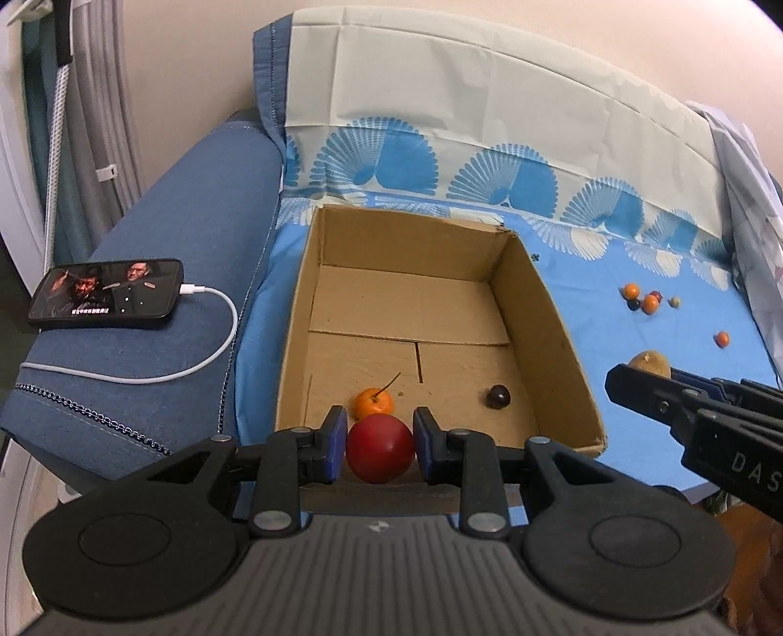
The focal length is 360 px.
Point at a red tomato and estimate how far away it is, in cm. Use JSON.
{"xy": [379, 444], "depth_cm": 12.9}
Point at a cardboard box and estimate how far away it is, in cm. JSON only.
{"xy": [447, 303], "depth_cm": 52.0}
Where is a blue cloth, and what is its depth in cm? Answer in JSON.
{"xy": [208, 215], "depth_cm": 40.0}
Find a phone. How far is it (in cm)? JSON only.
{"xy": [118, 292], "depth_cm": 25.9}
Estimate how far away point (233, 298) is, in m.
0.40
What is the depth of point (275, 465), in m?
0.08
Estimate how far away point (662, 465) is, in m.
0.38
